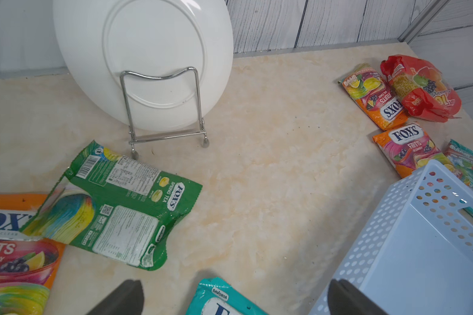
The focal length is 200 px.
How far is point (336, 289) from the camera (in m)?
0.085
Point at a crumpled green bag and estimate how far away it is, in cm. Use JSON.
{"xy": [127, 198], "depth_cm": 27.1}
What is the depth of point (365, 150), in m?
0.412
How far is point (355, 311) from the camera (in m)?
0.072
